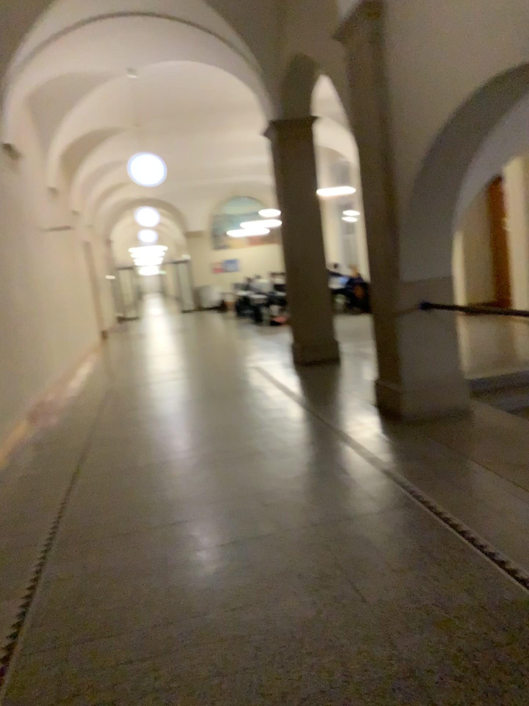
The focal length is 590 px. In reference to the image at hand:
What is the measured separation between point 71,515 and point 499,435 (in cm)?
300

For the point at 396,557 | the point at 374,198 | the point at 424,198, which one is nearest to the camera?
the point at 396,557

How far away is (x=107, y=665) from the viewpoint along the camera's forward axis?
87.8 inches

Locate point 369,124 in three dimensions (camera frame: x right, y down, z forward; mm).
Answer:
(870, -1814, 4852)

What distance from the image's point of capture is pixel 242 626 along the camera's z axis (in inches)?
93.5

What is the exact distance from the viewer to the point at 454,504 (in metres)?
3.25

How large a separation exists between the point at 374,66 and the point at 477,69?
146 cm

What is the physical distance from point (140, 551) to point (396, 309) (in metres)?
2.81

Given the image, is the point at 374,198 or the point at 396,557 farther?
the point at 374,198

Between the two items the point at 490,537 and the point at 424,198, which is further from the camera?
the point at 424,198

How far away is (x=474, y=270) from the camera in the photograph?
4.86m

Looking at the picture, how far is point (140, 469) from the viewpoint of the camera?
448 cm

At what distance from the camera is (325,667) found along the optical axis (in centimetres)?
208

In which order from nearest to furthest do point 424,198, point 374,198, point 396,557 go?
point 396,557 → point 424,198 → point 374,198

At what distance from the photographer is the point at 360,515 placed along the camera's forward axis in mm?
3258

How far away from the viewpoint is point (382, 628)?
2252 millimetres

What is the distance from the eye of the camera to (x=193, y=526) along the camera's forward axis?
3.37 m

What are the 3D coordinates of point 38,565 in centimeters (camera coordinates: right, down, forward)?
(-118, 115, 310)

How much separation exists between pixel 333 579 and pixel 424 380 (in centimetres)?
259

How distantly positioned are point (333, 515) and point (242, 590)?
2.73ft

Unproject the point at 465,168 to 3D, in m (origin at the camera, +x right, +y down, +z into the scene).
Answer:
(1.49, -1.31, 4.36)

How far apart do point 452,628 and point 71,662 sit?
1.45 meters
